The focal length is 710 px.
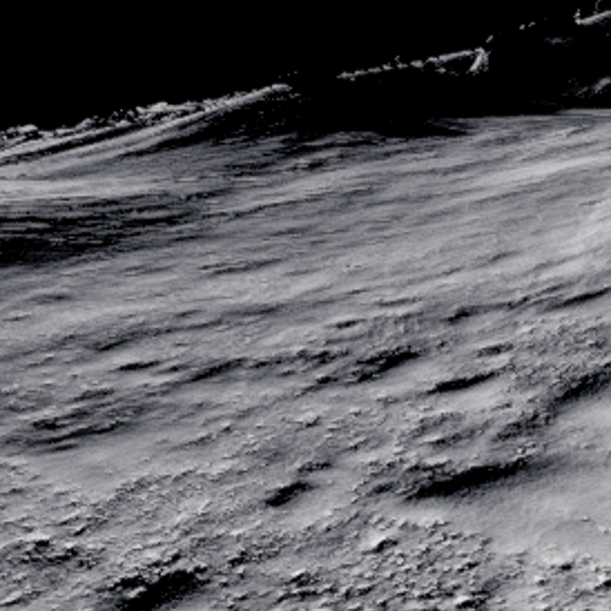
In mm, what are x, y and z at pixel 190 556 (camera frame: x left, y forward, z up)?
(796, 4680, -1732)

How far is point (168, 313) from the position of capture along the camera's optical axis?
1092 cm

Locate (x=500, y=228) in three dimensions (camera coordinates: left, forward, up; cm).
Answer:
(-336, 1285, 120)

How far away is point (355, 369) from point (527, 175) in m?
11.9

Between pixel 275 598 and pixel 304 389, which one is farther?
pixel 304 389

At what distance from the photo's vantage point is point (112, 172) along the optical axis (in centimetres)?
2877

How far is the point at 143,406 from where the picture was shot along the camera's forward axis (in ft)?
24.8

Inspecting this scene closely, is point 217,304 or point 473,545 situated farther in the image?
point 217,304

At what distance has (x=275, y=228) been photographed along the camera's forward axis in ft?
52.5

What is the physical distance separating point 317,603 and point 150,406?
4.01 m

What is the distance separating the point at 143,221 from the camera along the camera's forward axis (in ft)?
60.5

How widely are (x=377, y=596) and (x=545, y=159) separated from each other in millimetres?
18009

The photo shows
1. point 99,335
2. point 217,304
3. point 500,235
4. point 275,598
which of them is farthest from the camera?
point 500,235

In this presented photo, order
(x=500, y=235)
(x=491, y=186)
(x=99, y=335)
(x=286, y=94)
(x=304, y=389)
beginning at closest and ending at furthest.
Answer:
(x=304, y=389) < (x=99, y=335) < (x=500, y=235) < (x=491, y=186) < (x=286, y=94)

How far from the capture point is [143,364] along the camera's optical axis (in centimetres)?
893

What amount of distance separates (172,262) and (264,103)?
25420 millimetres

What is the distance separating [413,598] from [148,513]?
2.39 m

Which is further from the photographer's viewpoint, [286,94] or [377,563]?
[286,94]

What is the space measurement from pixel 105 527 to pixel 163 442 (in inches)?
56.1

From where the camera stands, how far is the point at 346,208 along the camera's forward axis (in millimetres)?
17213

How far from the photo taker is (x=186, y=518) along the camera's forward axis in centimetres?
519

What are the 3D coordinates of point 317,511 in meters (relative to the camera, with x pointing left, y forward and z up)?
(-0.09, 5.00, -1.51)

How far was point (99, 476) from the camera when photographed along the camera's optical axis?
6.11 m
